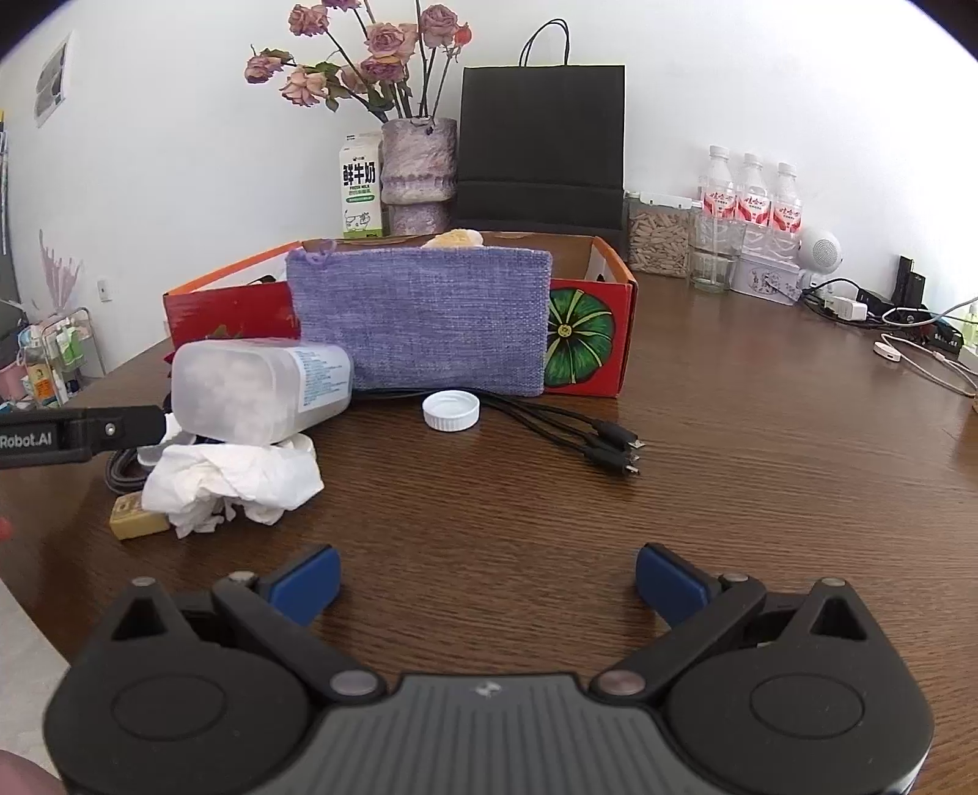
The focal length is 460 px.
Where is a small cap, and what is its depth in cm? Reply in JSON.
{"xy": [453, 410], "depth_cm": 23.8}
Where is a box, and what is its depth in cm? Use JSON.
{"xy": [361, 164], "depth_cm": 65.3}
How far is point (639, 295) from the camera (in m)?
0.503
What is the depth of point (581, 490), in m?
0.198
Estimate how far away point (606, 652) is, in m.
0.129
